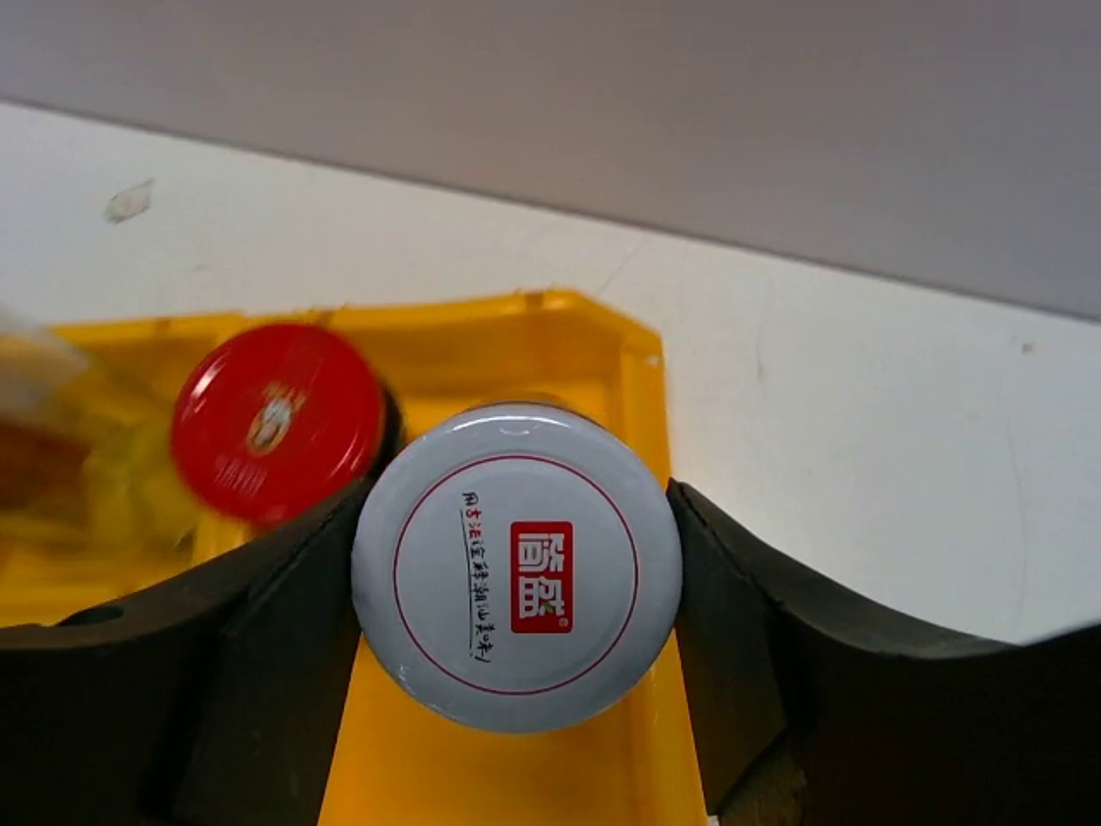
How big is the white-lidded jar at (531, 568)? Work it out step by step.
Actual size ≈ 5.8 cm
Opposite edges: (353, 568), (682, 568)
Size in the image = 682 - 353 = 329 px
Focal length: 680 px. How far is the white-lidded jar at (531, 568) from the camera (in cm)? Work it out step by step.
Depth = focal length × actual size / size in the image = 680 × 5.8 / 329 = 12.0 cm
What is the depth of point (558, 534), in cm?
11.7
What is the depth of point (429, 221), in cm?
38.3
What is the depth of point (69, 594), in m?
0.25
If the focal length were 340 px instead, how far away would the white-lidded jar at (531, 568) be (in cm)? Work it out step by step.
Depth = focal length × actual size / size in the image = 340 × 5.8 / 329 = 6.0 cm
